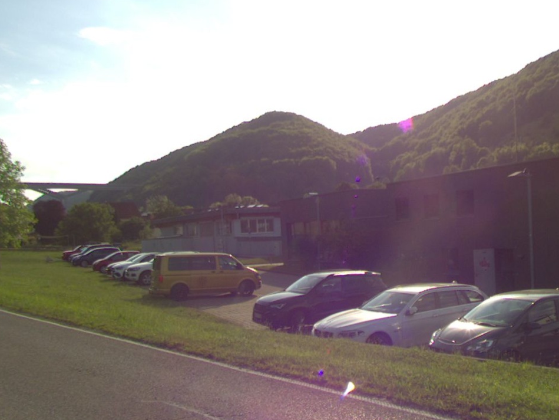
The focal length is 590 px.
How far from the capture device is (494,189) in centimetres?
2576

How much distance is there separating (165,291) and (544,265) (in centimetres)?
1576

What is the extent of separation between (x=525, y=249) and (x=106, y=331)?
19703 millimetres

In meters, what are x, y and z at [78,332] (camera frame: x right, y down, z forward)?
(-3.10, 1.87, 9.51)

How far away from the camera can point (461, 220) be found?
27766 millimetres

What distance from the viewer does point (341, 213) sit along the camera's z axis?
37906mm

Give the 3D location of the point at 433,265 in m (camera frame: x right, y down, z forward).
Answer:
(8.05, 2.81, 29.90)

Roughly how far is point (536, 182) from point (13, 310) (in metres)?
19.7

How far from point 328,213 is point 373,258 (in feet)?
19.4

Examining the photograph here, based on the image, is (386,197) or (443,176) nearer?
(443,176)

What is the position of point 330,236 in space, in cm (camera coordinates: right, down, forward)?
(297, 148, 3359)

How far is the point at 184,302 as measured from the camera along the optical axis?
25357 mm

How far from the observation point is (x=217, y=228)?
6820cm

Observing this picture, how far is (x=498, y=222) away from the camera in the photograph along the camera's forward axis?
25631mm

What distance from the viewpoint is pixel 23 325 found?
1046 centimetres

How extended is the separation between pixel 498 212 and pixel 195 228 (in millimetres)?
53983

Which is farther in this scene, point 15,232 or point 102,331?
point 15,232

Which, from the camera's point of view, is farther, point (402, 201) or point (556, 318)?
point (402, 201)

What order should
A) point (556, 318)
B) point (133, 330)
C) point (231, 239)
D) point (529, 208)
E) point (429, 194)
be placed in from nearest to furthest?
1. point (133, 330)
2. point (556, 318)
3. point (529, 208)
4. point (429, 194)
5. point (231, 239)

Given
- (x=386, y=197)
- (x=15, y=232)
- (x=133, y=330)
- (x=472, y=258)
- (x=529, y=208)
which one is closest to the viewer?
(x=133, y=330)

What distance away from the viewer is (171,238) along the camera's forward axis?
81536 mm

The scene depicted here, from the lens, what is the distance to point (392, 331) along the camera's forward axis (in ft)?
39.8

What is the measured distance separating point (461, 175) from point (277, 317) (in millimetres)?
15172
